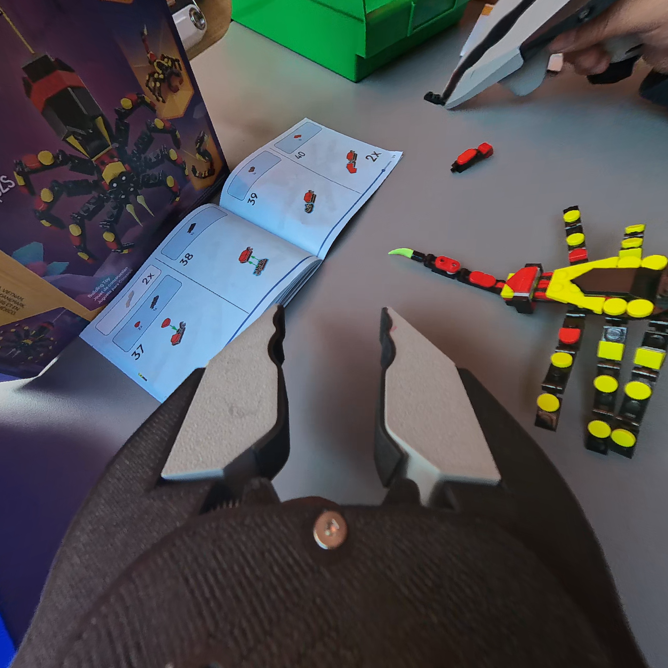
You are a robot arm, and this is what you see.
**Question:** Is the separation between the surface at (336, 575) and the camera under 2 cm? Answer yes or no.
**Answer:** No.

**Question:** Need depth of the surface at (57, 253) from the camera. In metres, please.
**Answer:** 0.152 m.

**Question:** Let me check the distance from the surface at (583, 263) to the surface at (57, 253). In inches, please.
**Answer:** 11.2 in.

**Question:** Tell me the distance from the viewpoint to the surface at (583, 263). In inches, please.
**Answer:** 5.9 in.

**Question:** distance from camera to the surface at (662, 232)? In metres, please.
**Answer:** 0.202 m.

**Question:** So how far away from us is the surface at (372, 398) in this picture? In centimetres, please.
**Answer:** 16.2 cm.

